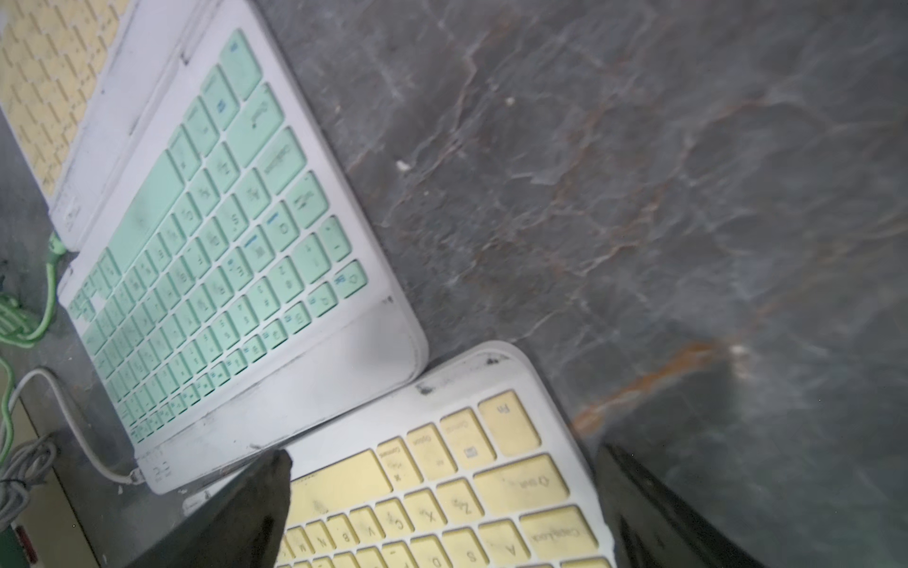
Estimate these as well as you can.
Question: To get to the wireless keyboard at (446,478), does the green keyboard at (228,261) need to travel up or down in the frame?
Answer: down

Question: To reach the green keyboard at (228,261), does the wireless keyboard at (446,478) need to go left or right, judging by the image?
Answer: left

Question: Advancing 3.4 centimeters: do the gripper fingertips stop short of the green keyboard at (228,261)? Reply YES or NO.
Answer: YES

